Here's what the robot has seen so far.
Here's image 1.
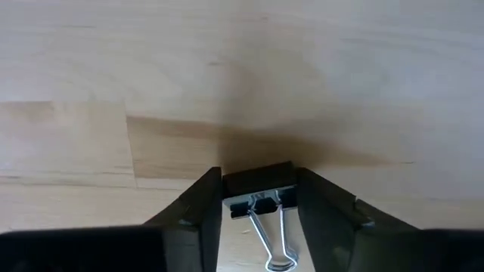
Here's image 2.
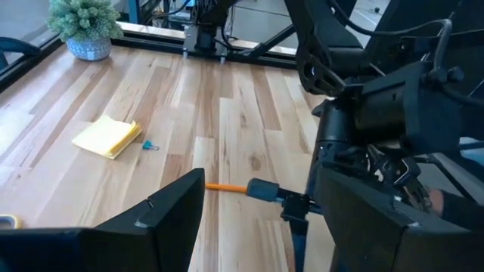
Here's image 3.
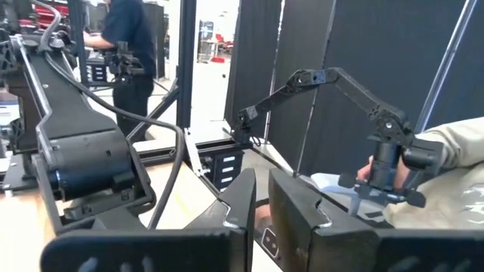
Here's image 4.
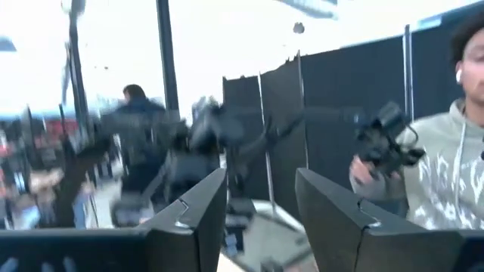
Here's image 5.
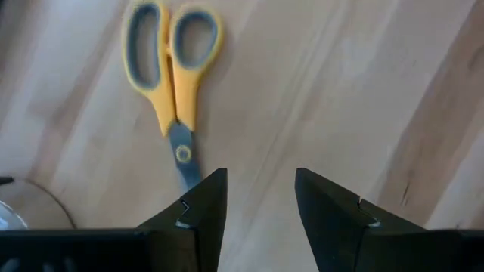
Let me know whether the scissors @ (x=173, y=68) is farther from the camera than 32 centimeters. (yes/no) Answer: no
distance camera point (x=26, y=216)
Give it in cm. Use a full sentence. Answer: The z-distance from the camera to point (x=26, y=216) is 16.5 centimeters.
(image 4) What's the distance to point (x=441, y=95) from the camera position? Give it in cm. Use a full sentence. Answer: From the lens, point (x=441, y=95) is about 178.9 centimeters away.
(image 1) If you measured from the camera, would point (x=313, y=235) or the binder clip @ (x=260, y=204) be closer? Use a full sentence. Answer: Comparing point (x=313, y=235) and the binder clip @ (x=260, y=204), the smaller distance from the camera belongs to point (x=313, y=235).
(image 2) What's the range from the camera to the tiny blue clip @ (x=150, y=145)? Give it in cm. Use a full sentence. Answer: The photo places the tiny blue clip @ (x=150, y=145) at a depth of 42.4 centimeters.
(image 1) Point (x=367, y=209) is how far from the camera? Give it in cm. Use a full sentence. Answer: Point (x=367, y=209) lies at roughly 6.9 centimeters from the camera.
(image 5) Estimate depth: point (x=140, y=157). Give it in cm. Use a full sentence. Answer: From the lens, point (x=140, y=157) is about 19.5 centimeters away.
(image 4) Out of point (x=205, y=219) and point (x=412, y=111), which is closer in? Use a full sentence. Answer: Between point (x=205, y=219) and point (x=412, y=111), the one closer to the camera is point (x=205, y=219).
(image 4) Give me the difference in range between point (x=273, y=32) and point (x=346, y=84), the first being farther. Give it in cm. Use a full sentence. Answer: Taking point (x=346, y=84) as the reference, point (x=273, y=32) is farther away by 98.6 centimeters.
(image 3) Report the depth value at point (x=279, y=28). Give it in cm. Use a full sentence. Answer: The depth of point (x=279, y=28) is 264.4 centimeters.
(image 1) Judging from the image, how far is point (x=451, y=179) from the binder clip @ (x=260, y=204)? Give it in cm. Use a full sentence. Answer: Going straight from point (x=451, y=179) to the binder clip @ (x=260, y=204) covers 8.3 centimeters.
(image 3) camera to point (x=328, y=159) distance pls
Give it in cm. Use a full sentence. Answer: Seen from the camera, point (x=328, y=159) lies at a depth of 227.0 centimeters.
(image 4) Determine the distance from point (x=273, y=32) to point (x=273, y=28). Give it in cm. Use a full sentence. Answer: The estimated distance from point (x=273, y=28) to point (x=273, y=32) is 4.6 centimeters.
